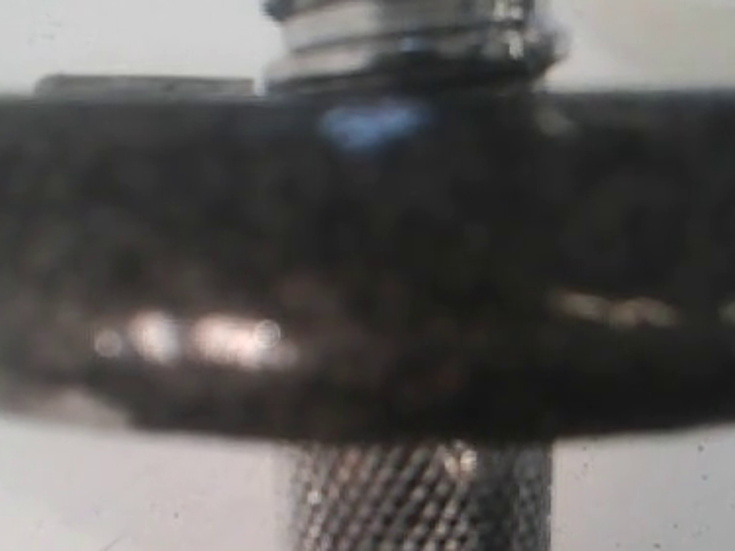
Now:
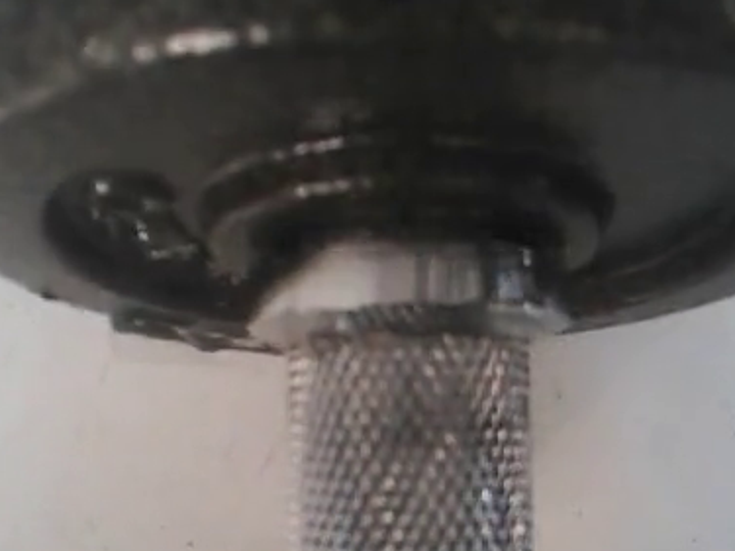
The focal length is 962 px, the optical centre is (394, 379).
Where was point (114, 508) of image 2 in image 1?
[112, 496]
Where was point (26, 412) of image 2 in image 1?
[34, 432]
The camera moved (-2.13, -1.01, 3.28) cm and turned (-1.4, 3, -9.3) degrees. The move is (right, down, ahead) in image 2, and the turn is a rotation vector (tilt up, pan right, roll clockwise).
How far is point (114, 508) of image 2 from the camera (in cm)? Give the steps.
Match in image 1: (112, 496)
Lens distortion: small
With the camera's turn undone = (112, 496) rotated by (1.4, -3, 9.3) degrees = (44, 422)
Disparity in y = 422 − 508 = -86 px
Pixels from centre = 422 − 379 = 43 px
Depth = (focal length × move down − pixels from centre × move ahead) ÷ disparity = (962 × (-1.01) − 43 × 3.28) ÷ (-86) = (-971.62 − 141.04) ÷ (-86) = -1112.66 ÷ (-86) = 12.9 cm
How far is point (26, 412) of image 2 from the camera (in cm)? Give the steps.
Match in image 1: (34, 432)
Lens distortion: small
With the camera's turn undone = (34, 432) rotated by (1.4, -3, 9.3) degrees = (-26, 345)
Disparity in y = 345 − 412 = -67 px
Pixels from centre = 345 − 379 = -34 px
Depth = (focal length × move down − pixels from centre × move ahead) ÷ disparity = (962 × (-1.01) − (-34) × 3.28) ÷ (-67) = (-971.62 − (-111.52)) ÷ (-67) = -860.1 ÷ (-67) = 12.8 cm
